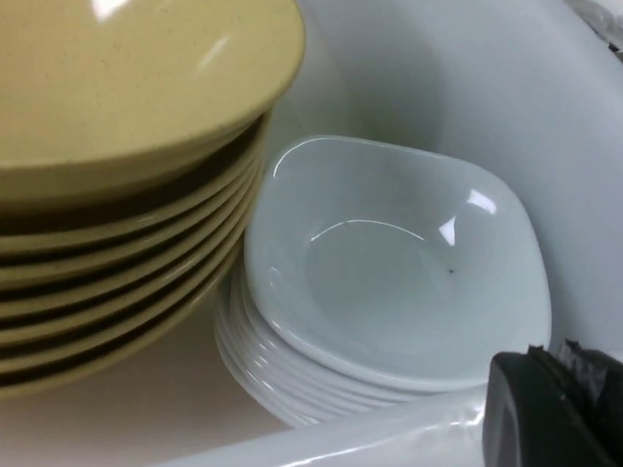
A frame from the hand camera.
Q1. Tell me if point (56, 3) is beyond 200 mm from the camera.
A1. yep

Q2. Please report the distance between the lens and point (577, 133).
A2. 297 mm

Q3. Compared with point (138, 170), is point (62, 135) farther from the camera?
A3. yep

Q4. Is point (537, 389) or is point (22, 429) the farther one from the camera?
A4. point (22, 429)

